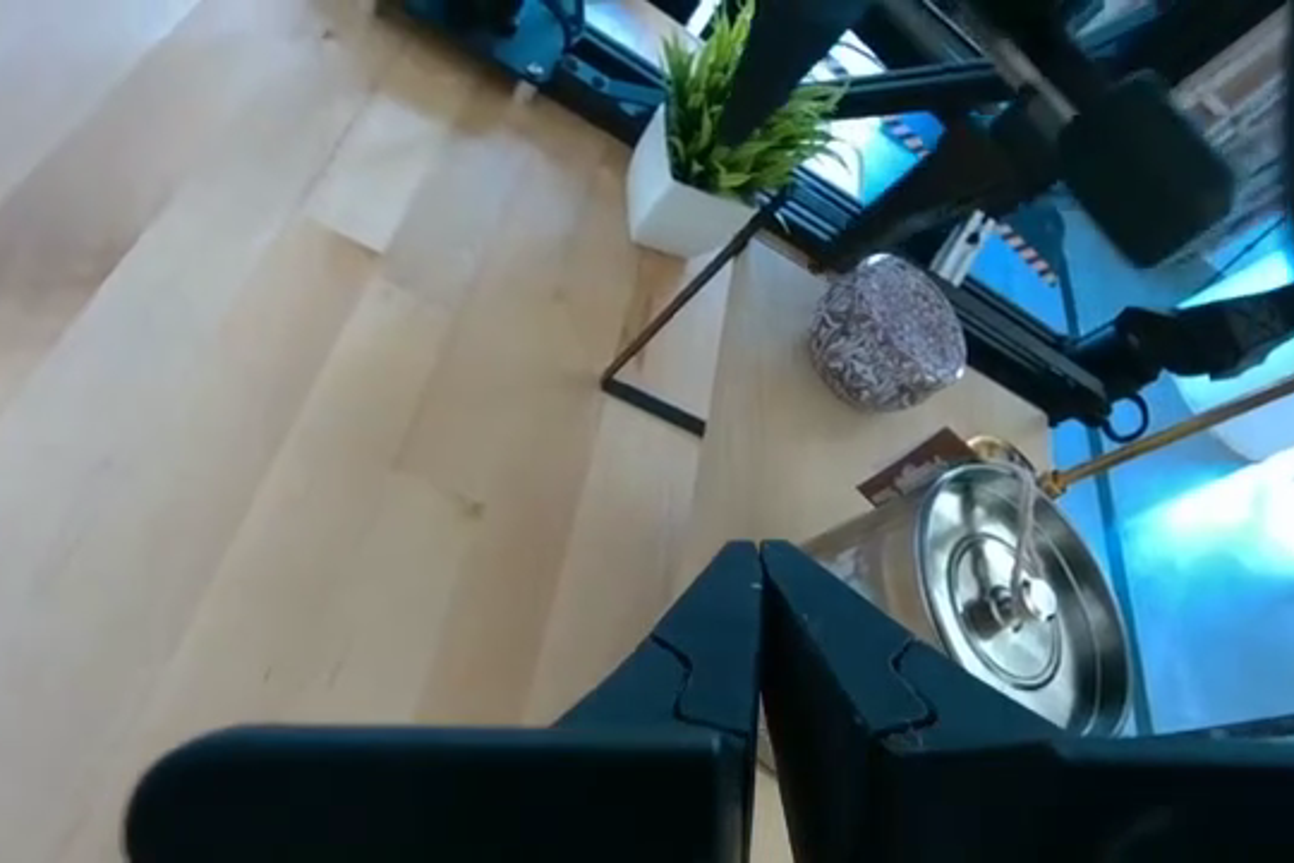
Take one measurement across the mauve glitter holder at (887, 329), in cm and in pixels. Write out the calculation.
True span ≈ 5.9 cm
Opposite edges: (817, 373), (947, 300)
Apparent span = √((947 - 817)² + (373 - 300)²) = 149 px
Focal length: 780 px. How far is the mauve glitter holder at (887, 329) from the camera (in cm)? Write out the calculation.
Depth = focal length · true span / apparent span = 780 · 5.9 / 149 = 30.9 cm
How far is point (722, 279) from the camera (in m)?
0.56
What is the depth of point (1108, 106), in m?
0.18
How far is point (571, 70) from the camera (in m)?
0.54
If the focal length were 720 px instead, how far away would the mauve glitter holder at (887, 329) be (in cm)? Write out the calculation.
Depth = focal length · true span / apparent span = 720 · 5.9 / 149 = 28.5 cm
